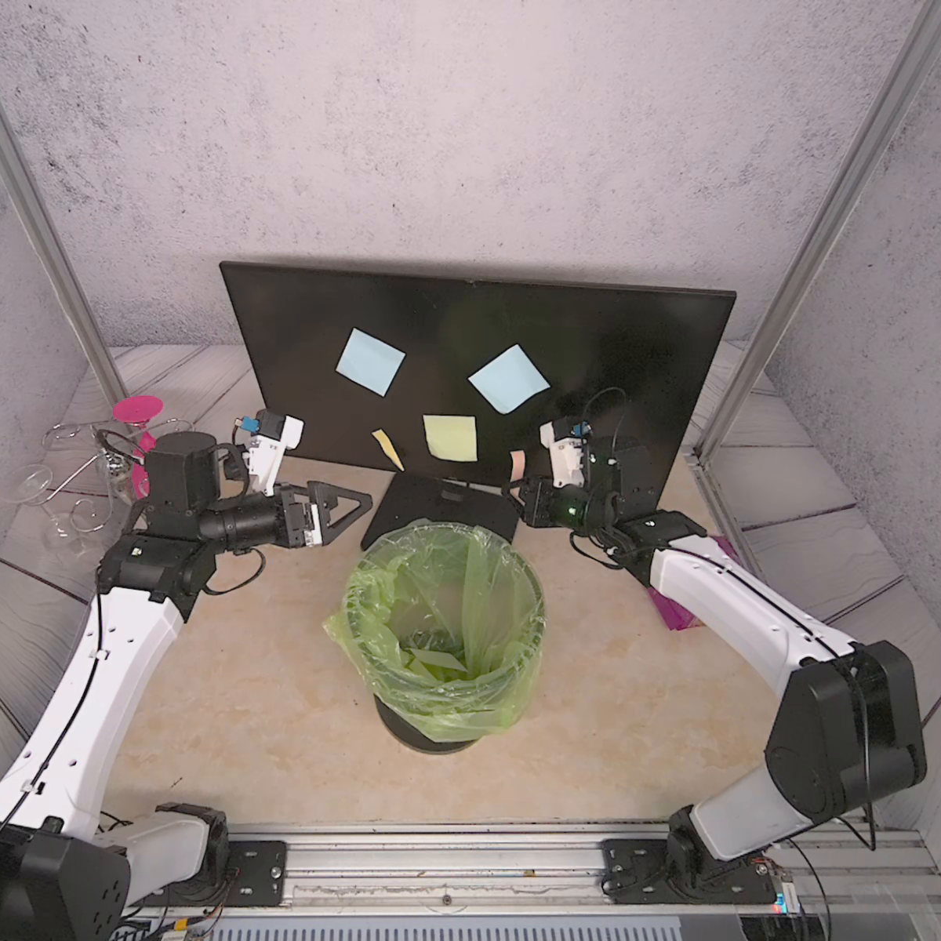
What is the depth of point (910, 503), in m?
0.78
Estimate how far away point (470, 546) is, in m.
0.77
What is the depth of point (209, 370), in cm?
112.1
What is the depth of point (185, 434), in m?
0.58
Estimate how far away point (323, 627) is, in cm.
72.4
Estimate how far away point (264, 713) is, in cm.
88.3
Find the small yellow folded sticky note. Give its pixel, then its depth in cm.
(383, 440), 92.1 cm
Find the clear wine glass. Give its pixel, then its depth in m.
(86, 514), 0.779 m
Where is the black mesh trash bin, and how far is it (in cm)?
(444, 746), 84.8 cm
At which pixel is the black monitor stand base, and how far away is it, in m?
(412, 498), 1.141 m
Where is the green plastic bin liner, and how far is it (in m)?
(445, 622), 0.875 m
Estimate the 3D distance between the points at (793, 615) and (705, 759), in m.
0.45
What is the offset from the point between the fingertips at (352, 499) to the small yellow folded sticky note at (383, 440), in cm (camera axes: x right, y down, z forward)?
3.1, -9.1, 23.3
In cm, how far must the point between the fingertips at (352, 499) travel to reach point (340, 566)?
9.6
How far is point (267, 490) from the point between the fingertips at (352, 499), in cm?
11.0
